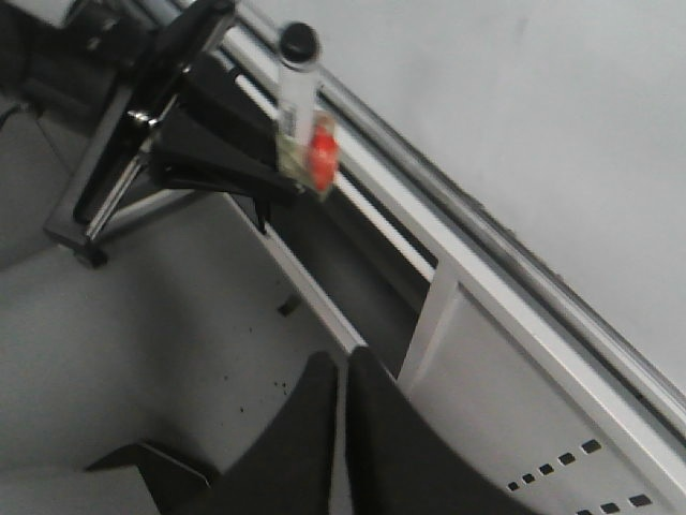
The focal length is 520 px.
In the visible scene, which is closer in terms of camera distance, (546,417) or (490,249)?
(490,249)

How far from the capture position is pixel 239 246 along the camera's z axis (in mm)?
1312

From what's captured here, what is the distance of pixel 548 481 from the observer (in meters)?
0.427

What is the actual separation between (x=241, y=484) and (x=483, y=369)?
37.4cm

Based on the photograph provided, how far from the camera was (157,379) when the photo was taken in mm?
1126

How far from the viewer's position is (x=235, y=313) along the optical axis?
3.996ft

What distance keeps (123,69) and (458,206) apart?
0.188 m

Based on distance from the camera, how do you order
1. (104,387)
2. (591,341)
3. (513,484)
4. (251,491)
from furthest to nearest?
(104,387) → (513,484) → (591,341) → (251,491)

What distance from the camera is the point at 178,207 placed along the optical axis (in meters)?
1.378

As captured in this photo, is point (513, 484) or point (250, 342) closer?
point (513, 484)

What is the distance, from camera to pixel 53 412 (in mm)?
1072

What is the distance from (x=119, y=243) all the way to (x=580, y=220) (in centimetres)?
126.7

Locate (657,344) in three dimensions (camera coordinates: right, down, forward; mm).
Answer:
(142, 45, 242)

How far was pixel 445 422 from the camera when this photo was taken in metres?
0.549

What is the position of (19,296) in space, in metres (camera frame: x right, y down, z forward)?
(-0.759, 0.116, 1.228)

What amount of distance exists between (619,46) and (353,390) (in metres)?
0.162

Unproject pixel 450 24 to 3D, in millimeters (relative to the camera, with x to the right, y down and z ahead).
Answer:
(48, -104, 247)

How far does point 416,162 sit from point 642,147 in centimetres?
14.7

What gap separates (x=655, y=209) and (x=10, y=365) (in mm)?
1280

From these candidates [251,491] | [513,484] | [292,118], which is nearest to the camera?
[251,491]

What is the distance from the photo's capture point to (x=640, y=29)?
0.581 feet

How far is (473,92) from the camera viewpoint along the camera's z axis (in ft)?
0.845

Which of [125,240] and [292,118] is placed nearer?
[292,118]
